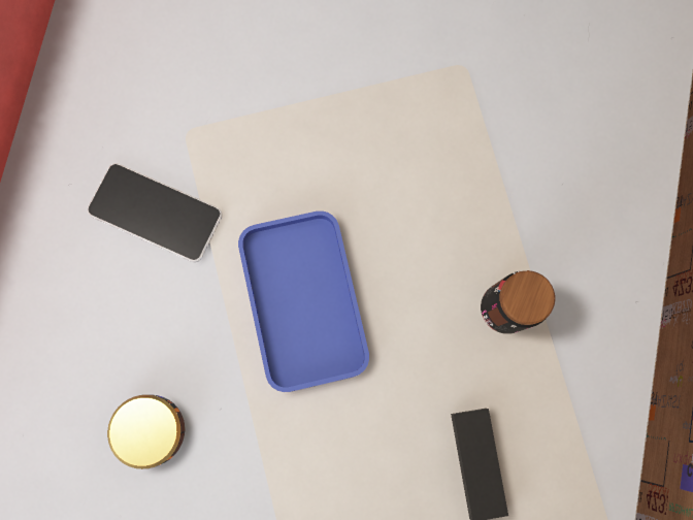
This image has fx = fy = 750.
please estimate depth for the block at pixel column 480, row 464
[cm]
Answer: 89.2 cm.
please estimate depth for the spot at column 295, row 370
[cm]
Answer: 92.4 cm.
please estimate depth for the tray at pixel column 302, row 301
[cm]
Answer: 93.9 cm.
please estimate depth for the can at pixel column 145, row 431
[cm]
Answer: 87.7 cm.
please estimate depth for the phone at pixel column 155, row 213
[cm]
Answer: 94.9 cm.
